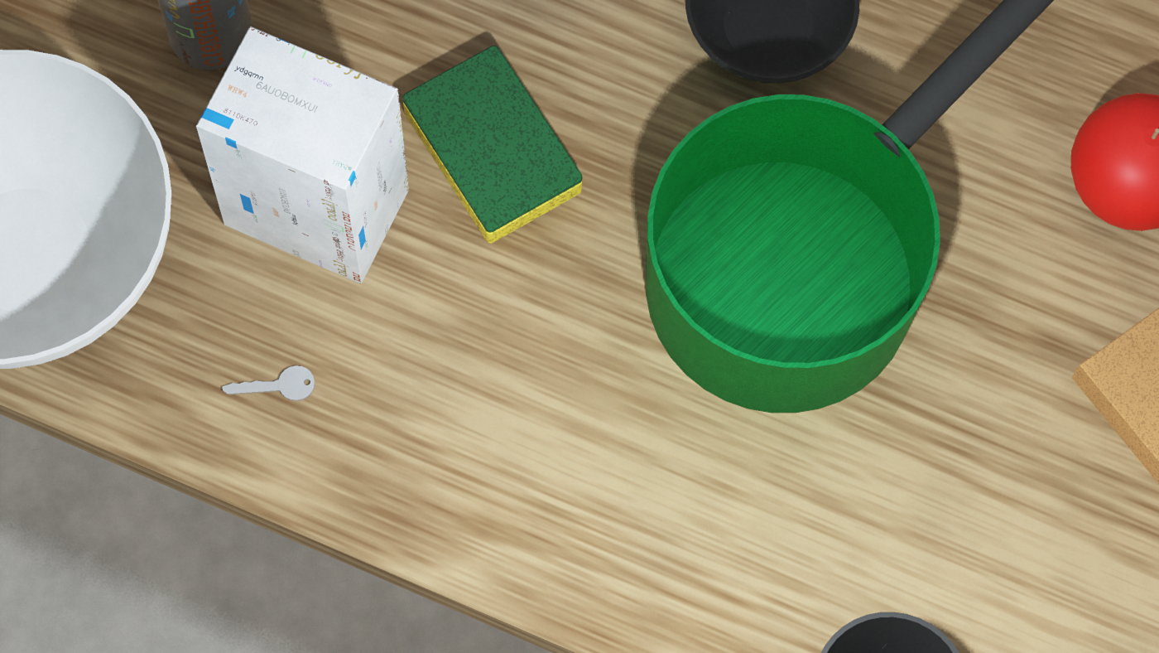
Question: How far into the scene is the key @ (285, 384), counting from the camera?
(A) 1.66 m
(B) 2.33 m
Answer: (A)

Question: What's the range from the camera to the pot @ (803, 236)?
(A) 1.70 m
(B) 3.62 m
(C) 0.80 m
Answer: (A)

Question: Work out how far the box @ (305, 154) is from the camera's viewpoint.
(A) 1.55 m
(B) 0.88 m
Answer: (A)

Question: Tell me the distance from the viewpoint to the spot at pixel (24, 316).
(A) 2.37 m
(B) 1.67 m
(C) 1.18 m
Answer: (B)

